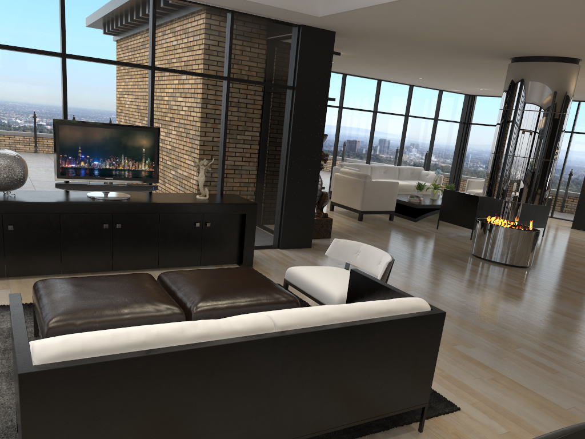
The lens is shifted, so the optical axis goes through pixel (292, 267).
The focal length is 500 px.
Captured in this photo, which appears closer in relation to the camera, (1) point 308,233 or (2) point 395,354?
(2) point 395,354

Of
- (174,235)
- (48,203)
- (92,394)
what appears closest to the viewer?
(92,394)

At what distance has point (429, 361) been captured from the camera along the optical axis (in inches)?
109

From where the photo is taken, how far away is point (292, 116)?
6.21 m

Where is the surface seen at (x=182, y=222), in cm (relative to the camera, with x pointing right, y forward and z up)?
(-115, 526, 48)

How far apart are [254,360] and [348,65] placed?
27.9 ft

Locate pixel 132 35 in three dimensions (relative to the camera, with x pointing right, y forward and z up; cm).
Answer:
(-163, 515, 237)

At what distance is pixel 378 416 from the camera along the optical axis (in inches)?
106

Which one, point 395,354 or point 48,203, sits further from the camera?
point 48,203

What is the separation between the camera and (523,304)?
5449 mm

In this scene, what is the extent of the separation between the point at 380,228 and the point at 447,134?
18.6ft

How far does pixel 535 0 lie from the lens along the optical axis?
13.0ft

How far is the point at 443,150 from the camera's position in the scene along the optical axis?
43.1 ft

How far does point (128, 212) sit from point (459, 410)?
3440mm

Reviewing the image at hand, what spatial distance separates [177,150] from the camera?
5.72 meters

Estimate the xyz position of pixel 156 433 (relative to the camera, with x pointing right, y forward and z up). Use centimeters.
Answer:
(-55, 203, -67)

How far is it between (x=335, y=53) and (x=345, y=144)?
3816 millimetres

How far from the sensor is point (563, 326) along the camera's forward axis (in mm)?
4911

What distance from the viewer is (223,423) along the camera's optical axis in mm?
2184

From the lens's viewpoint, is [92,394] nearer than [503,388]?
Yes

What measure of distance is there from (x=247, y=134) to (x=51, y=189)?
2.28m

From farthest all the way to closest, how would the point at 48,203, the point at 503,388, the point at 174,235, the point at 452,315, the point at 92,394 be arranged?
1. the point at 174,235
2. the point at 452,315
3. the point at 48,203
4. the point at 503,388
5. the point at 92,394

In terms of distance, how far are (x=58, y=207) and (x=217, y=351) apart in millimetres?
3196
